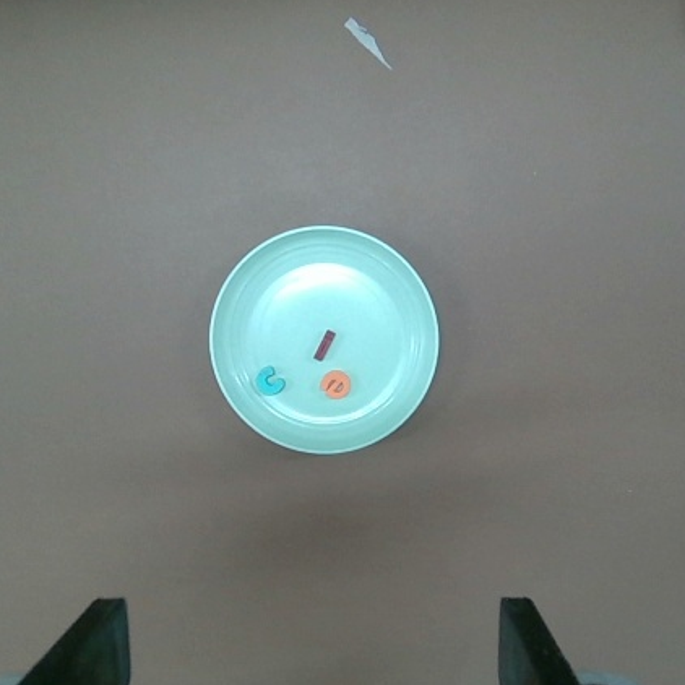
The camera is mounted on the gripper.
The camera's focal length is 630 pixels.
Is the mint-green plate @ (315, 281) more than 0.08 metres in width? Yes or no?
Yes

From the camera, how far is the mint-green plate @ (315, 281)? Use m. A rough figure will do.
~0.56 metres

